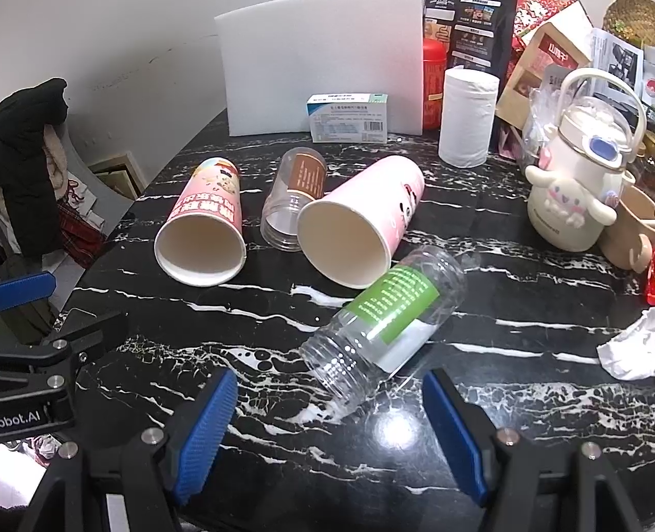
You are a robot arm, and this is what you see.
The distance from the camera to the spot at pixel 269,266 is 0.322 m.
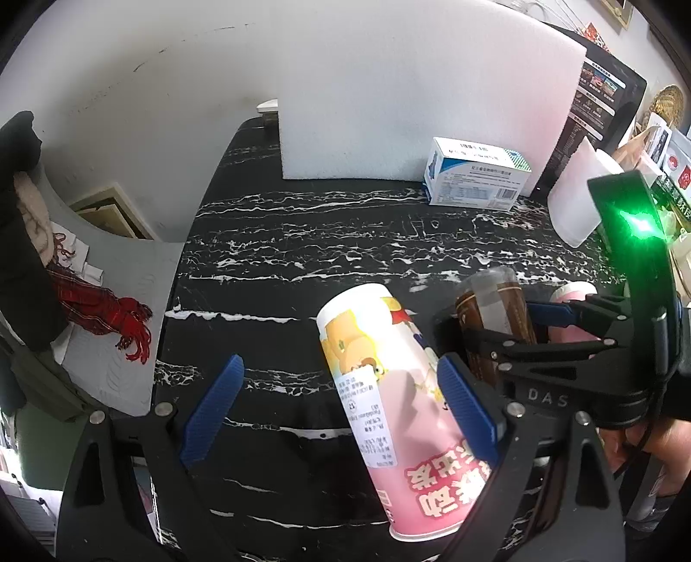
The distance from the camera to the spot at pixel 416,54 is 0.188 m.
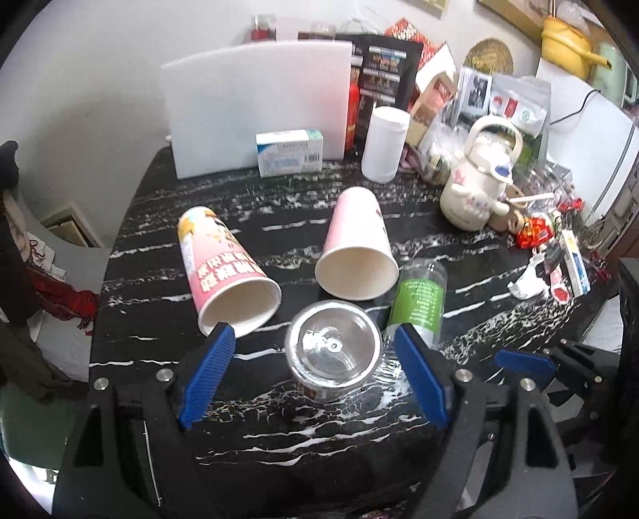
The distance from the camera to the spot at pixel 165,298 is 0.279 m.
